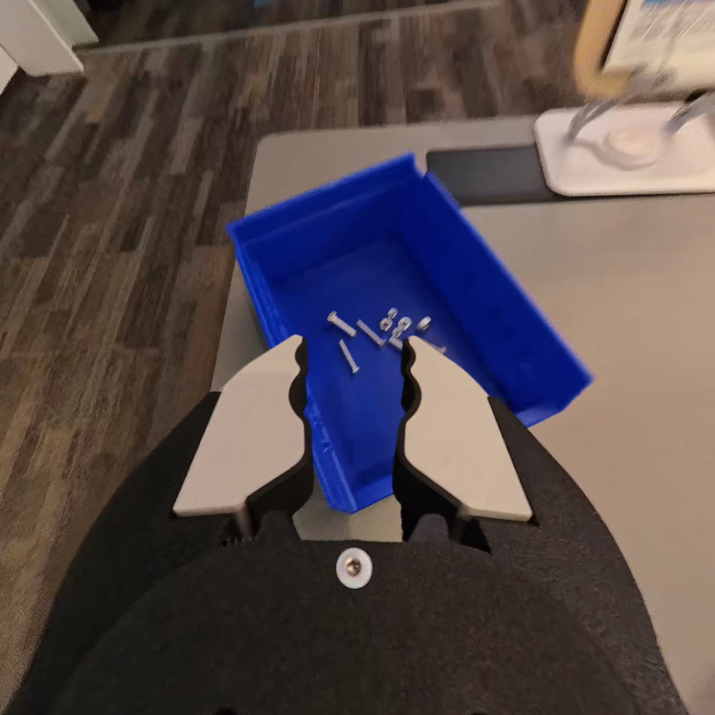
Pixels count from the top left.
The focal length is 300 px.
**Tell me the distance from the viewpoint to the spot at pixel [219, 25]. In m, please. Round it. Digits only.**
2.11

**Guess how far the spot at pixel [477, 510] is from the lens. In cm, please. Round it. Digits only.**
6

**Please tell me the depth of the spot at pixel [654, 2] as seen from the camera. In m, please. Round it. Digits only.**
0.25

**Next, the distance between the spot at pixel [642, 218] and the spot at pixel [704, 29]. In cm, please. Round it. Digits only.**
18

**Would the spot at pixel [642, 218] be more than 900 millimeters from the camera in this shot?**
no

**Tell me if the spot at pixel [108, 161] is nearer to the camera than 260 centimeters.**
yes

